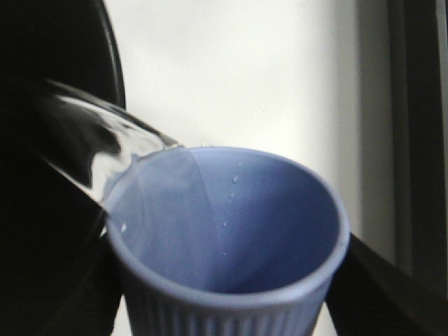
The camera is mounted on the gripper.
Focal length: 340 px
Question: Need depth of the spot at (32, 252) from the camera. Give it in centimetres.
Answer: 14.7 centimetres

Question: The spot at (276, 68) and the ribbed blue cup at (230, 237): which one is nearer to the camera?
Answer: the ribbed blue cup at (230, 237)

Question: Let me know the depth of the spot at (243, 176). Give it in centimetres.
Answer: 14.9 centimetres

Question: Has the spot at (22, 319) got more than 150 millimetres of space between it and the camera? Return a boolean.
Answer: false

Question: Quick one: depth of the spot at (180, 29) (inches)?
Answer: 14.4 inches

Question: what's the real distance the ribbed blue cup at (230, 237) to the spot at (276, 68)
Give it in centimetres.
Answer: 23.1 centimetres

